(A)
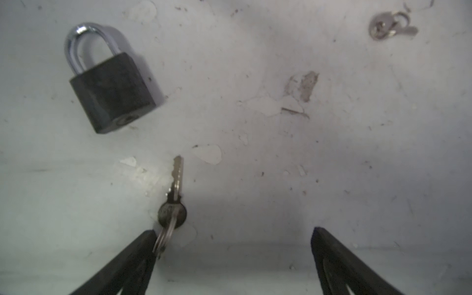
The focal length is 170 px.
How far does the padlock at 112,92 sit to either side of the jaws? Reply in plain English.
5.9 cm to the left, more or less.
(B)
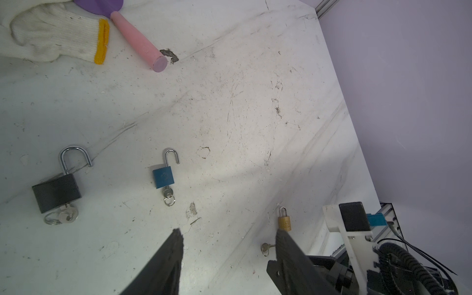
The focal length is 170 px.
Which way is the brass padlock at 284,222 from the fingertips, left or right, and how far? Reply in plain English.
10.3 cm to the right or so.
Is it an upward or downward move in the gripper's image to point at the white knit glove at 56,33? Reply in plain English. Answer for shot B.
Go up.
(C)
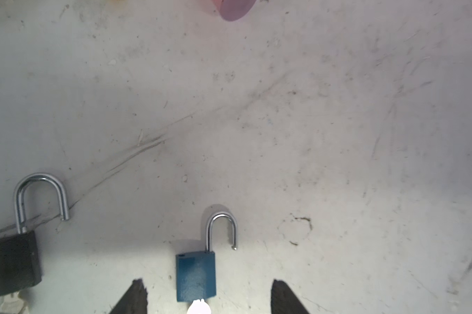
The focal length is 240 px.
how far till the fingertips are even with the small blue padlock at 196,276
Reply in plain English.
Something like 3.6 cm.
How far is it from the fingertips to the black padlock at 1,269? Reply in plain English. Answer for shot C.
About 11.7 cm straight-line.
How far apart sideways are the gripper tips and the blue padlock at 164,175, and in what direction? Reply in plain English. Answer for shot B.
For the blue padlock at 164,175: 9.2 cm to the left.
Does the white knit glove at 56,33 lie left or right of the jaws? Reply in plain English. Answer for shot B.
Easy: left.
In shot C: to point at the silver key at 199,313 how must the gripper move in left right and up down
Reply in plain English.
0.7 cm to the left and 6.1 cm down.
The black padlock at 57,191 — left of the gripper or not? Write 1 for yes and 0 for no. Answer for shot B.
1
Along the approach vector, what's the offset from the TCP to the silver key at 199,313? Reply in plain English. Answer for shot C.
Looks like 3.3 cm.
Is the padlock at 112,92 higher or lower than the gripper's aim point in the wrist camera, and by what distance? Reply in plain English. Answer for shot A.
Nudge it 7.1 cm up.
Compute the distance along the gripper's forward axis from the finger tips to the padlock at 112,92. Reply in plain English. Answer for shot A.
2.4 cm in the pointing direction.
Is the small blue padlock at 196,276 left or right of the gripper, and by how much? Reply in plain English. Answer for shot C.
Looks like 0.8 cm to the left.
